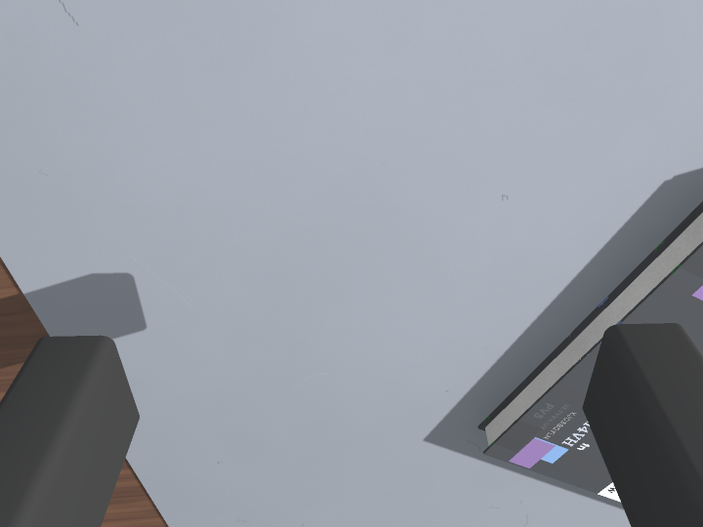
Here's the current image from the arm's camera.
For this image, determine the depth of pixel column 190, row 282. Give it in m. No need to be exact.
0.18 m.

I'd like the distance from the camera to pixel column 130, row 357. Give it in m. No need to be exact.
0.20 m.

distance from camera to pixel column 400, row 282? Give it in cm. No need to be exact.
18 cm.

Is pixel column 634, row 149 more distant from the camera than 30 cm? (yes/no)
No.

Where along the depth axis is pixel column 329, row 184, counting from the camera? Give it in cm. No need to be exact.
16 cm.

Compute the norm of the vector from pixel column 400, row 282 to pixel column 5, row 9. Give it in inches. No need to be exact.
5 in.

